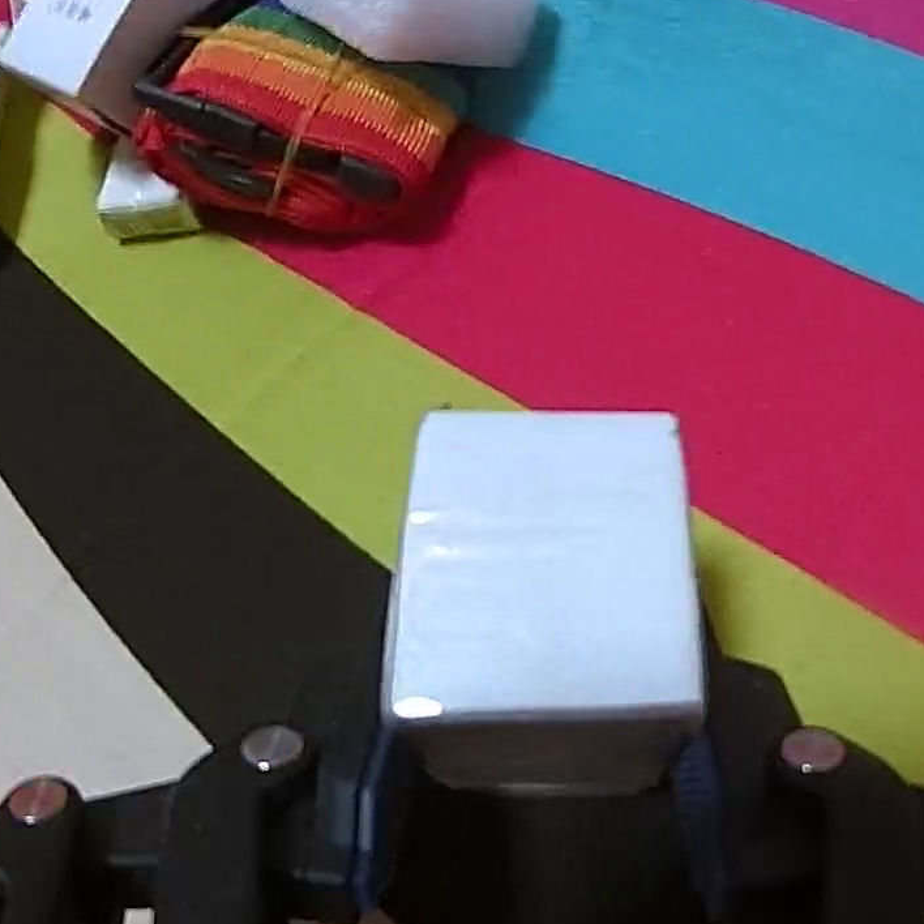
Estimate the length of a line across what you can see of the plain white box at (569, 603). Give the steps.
Real size ≈ 3.8 cm
Edges: (389, 601), (699, 605)
Size in pixels = √((699 - 389)² + (605 - 601)²) = 310 px
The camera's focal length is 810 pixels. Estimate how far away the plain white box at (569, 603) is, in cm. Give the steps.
Depth = focal length × real size / size in pixels = 810 × 3.8 / 310 = 9.9 cm
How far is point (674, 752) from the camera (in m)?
0.097
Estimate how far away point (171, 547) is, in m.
0.167
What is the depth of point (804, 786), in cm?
7.5
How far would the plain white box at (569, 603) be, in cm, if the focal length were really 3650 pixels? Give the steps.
Depth = focal length × real size / size in pixels = 3650 × 3.8 / 310 = 44.7 cm
